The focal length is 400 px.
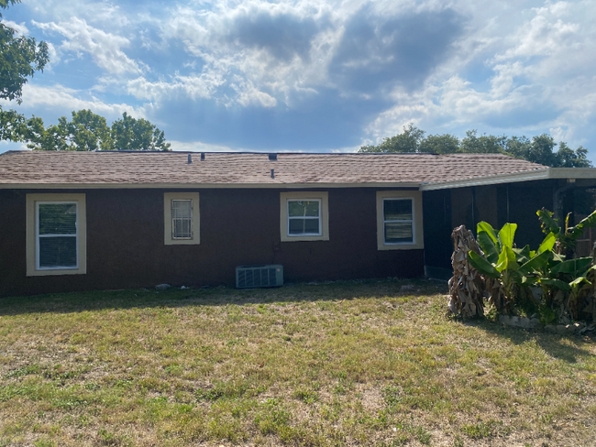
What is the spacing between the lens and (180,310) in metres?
7.46

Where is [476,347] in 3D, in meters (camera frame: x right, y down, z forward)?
(2.32, 1.62, 5.15)

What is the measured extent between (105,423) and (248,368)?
61.1 inches

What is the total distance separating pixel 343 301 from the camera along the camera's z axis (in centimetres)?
802

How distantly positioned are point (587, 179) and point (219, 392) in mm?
7501

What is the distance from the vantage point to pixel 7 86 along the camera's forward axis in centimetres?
1984

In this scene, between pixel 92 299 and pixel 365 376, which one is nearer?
pixel 365 376

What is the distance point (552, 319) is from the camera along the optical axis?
5.74 m

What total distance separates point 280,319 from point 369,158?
7814mm

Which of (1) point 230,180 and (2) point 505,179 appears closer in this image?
(2) point 505,179

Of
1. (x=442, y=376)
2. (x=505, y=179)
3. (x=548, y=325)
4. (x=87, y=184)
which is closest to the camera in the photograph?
(x=442, y=376)

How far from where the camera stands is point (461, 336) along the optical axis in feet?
18.5

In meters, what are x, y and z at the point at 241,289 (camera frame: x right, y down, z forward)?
(-1.37, 1.61, 9.60)

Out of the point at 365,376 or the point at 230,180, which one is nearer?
the point at 365,376

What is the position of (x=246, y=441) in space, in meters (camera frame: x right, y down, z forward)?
(-0.40, 1.70, 3.09)

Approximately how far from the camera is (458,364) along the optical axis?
4598mm

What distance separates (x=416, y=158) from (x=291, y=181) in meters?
5.53

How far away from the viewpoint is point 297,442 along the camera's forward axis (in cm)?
306

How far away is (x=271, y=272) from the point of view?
32.4 ft

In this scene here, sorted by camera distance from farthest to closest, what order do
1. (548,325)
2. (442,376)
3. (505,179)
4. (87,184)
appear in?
(87,184)
(505,179)
(548,325)
(442,376)

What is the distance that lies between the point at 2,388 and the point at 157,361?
1.50 m

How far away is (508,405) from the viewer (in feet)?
11.8

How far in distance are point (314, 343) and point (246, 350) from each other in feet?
3.08
